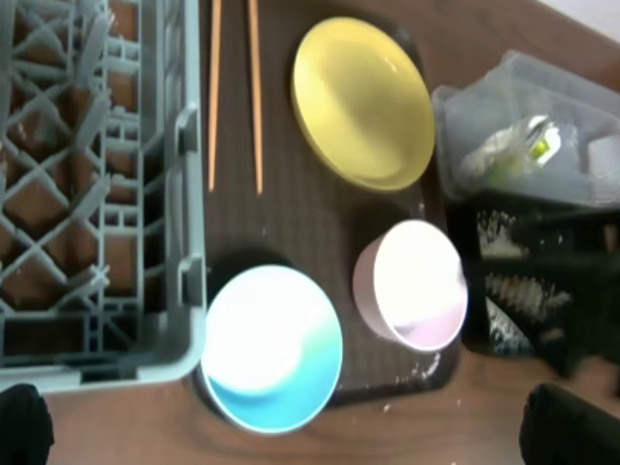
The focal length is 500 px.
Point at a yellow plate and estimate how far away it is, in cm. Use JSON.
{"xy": [364, 117], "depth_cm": 52.1}
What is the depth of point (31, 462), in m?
0.10
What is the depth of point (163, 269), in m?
0.34
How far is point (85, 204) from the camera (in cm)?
34.2
